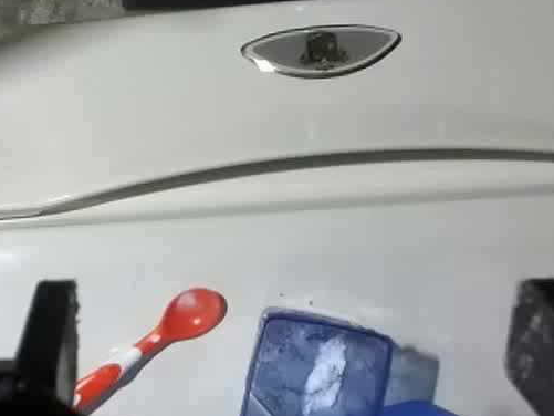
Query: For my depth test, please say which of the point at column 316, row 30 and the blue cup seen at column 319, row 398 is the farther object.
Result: The point at column 316, row 30
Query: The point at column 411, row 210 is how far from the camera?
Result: About 0.471 meters
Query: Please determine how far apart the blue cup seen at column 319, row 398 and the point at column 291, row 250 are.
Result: About 0.085 meters
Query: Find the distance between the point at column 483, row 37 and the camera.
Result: About 0.499 meters
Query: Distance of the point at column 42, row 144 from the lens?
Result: About 0.482 meters
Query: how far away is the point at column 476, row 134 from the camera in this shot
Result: About 0.481 meters
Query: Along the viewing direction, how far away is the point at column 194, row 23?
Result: About 0.506 meters
